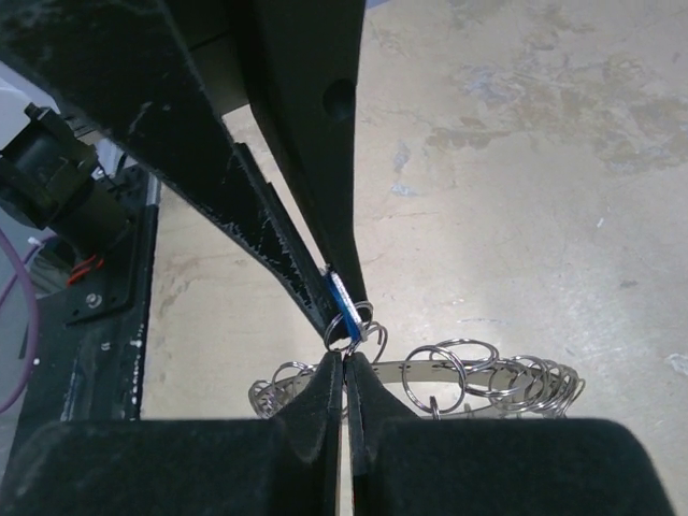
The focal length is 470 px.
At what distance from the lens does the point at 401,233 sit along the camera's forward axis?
0.39 meters

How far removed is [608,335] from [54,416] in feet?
1.39

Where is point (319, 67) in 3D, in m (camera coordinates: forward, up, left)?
(0.085, 0.034, 0.004)

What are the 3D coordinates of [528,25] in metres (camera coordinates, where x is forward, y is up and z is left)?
(0.486, 0.244, -0.194)

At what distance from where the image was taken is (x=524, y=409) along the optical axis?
29.7 centimetres

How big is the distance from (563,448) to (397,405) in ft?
0.21

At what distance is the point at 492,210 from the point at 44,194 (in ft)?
1.19

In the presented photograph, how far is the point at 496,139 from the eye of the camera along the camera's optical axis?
411 mm

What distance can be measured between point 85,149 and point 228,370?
22.8 cm

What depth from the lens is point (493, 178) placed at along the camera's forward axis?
1.273 feet

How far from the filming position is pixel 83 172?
409mm

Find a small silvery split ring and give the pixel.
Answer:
[344, 329]

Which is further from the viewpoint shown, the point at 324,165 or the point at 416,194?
the point at 416,194

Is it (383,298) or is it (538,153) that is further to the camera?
(538,153)

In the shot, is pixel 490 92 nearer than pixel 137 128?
No

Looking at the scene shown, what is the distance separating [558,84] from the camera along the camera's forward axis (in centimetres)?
42.6

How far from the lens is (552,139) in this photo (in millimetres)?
393

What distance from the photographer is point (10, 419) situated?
0.39 meters
